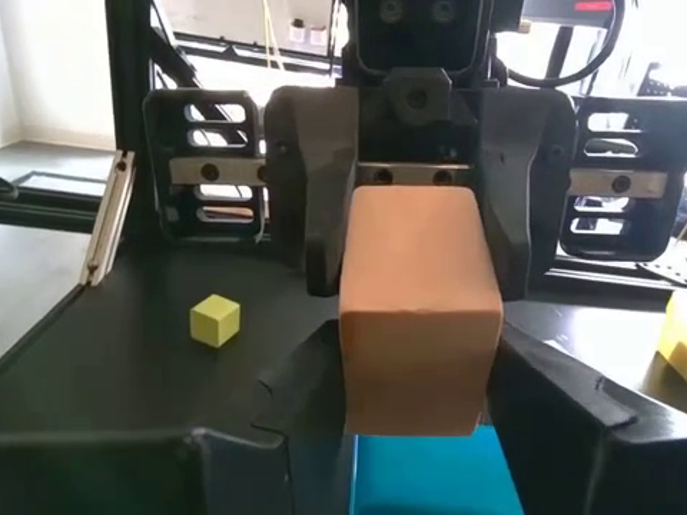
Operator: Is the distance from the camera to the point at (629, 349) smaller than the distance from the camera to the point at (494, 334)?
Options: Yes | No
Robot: No
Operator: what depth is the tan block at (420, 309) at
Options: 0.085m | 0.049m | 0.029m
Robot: 0.085m
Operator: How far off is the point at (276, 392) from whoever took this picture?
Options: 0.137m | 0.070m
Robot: 0.070m
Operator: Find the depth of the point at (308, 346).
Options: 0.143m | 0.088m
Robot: 0.088m
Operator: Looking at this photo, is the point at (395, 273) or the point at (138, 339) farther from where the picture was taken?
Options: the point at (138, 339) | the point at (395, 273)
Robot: the point at (138, 339)
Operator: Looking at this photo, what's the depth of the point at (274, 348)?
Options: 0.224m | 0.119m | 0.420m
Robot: 0.420m
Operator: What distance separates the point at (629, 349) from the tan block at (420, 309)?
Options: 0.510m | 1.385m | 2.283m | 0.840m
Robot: 0.510m
